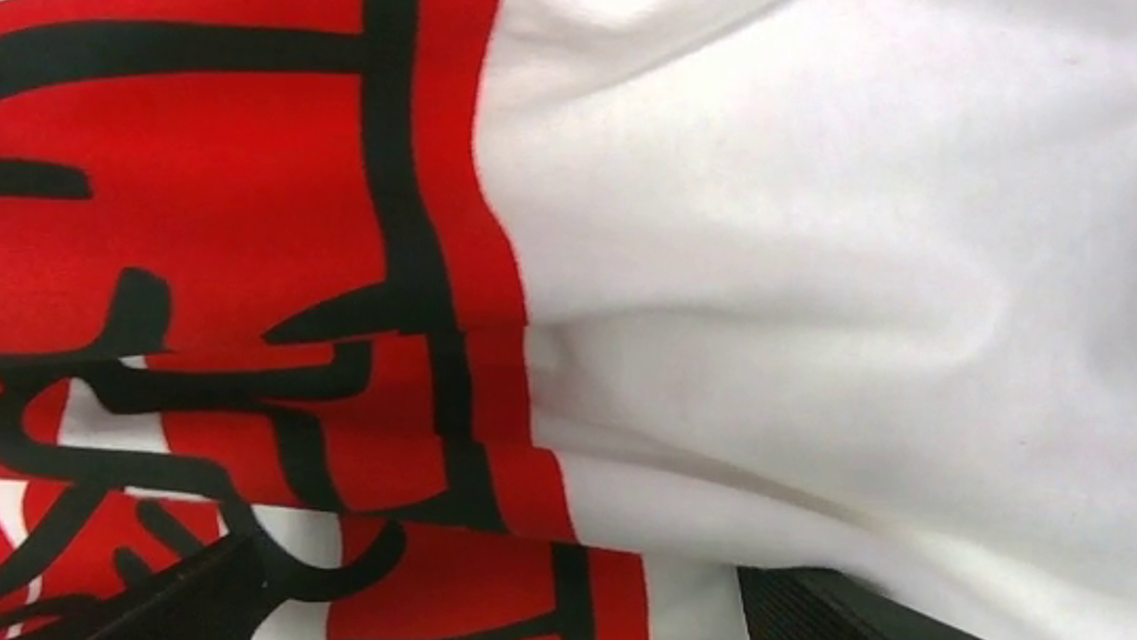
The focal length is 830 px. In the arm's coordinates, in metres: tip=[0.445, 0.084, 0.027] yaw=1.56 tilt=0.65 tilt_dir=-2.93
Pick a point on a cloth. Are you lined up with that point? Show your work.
Cloth: pixel (697, 255)
Where the gripper would land if lowered vertically: (499, 539)
Gap right in the picture ≈ 0.034 m
Gap up in the picture ≈ 0.051 m
Picture right, in the arm's axes = (cos(yaw), sin(yaw)) = (cos(1.56), sin(1.56)) = (0.011, 1.000)
Picture up, in the arm's axes = (-sin(yaw), cos(yaw)) = (-1.000, 0.011)
Move = gap right · picture right + gap up · picture up = 0.034 · (0.011, 1.000) + 0.051 · (-1.000, 0.011) = (-0.051, 0.035) m
Target = tip + move = (0.445, 0.084) + (-0.051, 0.035) = (0.394, 0.119) m
Distance to move = √((-0.051)² + 0.035²) = 0.062 m
Lined up (within 0.02 m)? 0.062 ≥ 0.02, so no
